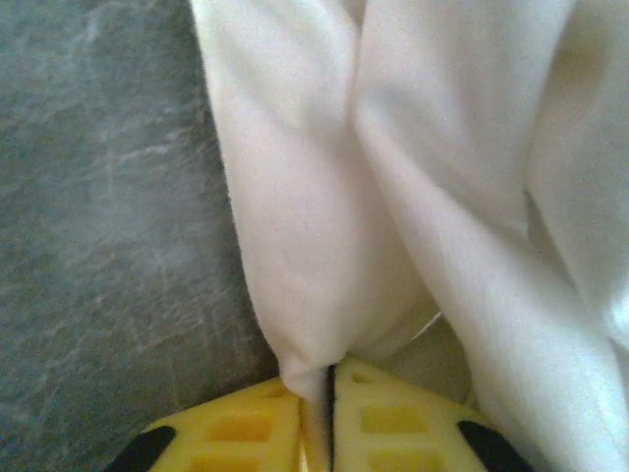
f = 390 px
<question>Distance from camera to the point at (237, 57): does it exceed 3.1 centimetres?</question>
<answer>Yes.</answer>
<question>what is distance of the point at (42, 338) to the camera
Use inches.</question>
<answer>It's 2.4 inches away.</answer>
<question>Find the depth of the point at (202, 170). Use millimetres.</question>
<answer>Roughly 72 millimetres from the viewpoint.</answer>
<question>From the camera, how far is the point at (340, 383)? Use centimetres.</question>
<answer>The camera is 7.8 centimetres from the point at (340, 383).</answer>
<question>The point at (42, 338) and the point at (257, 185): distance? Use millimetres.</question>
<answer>About 44 millimetres.</answer>
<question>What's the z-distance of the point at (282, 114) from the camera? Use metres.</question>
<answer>0.074 metres, roughly.</answer>
